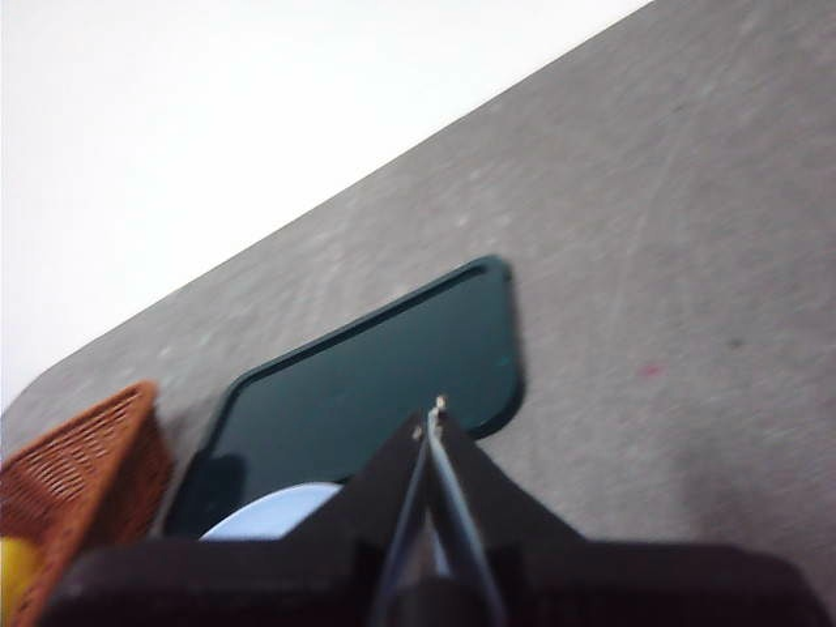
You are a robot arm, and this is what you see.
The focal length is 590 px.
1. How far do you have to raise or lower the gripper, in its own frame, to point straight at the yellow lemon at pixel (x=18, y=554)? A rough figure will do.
down by 0.22 metres
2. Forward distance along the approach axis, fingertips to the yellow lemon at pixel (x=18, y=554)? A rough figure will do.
0.21 metres
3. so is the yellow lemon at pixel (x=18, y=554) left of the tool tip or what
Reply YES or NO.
YES
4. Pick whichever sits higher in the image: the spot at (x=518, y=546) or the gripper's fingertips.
the gripper's fingertips
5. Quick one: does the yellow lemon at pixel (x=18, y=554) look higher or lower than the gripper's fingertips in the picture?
lower
